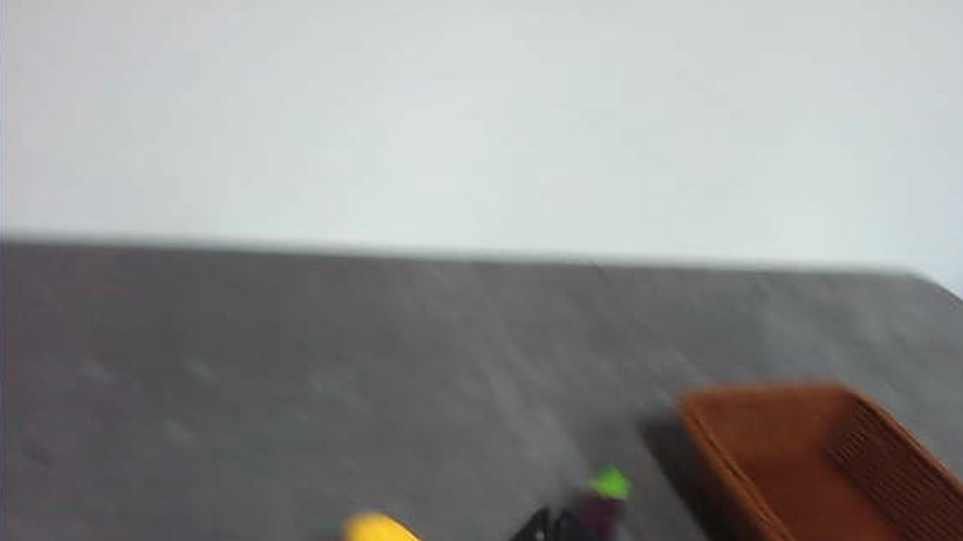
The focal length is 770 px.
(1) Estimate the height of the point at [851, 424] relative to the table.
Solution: 4.4 centimeters
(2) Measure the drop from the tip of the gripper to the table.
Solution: 27.0 centimeters
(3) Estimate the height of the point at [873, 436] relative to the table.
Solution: 4.9 centimeters
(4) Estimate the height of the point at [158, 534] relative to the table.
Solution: 0.0 centimeters
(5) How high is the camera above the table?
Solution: 36.4 centimeters
